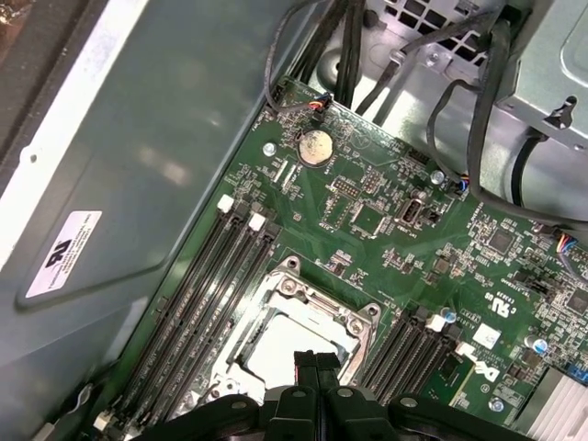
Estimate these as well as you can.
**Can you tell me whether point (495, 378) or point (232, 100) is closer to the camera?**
point (232, 100)

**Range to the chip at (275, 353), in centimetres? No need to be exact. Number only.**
21

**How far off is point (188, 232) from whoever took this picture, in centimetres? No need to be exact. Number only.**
22

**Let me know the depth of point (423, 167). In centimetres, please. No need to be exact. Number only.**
22

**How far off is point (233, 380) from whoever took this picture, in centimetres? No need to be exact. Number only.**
22

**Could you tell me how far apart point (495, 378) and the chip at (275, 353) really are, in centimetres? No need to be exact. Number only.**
13

